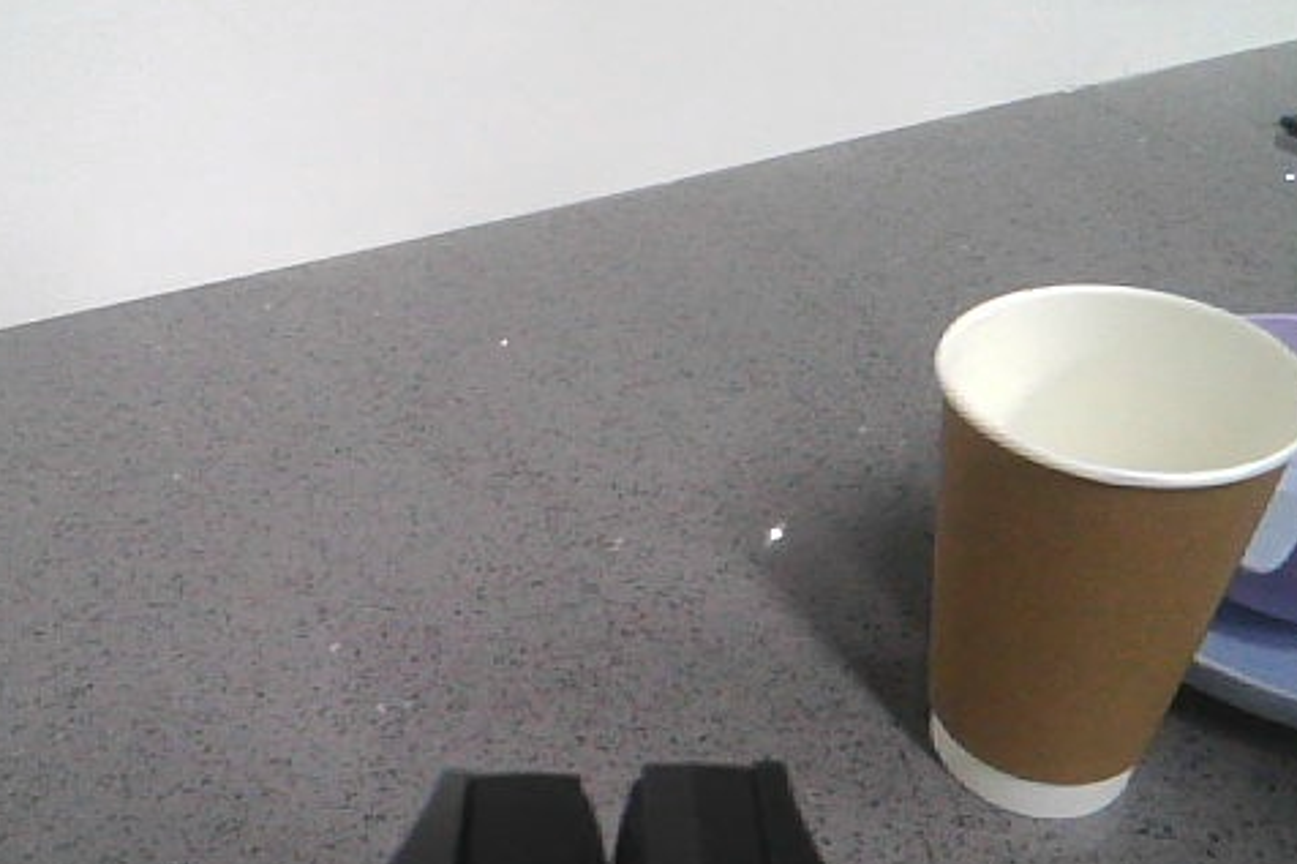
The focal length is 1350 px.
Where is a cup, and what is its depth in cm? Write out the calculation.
Pixel: (1121, 421)
Endpoints: (1119, 793), (1128, 289)
Span in the image = sqrt((1128 - 1119)^2 + (793 - 289)^2) = 504 px
True span: about 13.9 cm
Depth = focal length * true span / span in the image = 1350 * 13.9 / 504 = 37.2 cm
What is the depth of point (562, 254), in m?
0.670
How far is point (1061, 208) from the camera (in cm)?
69.4
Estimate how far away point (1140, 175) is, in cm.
72.3
